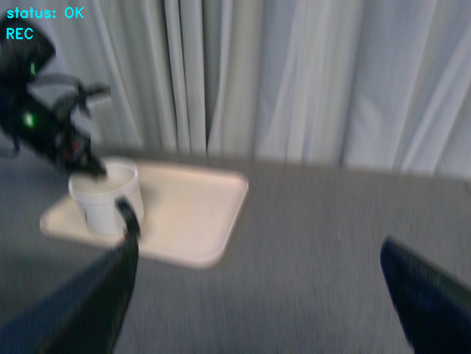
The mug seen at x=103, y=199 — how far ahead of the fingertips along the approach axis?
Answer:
Roughly 249 mm ahead of the tips.
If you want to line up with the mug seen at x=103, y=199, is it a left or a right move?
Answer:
For the mug seen at x=103, y=199, it's left.
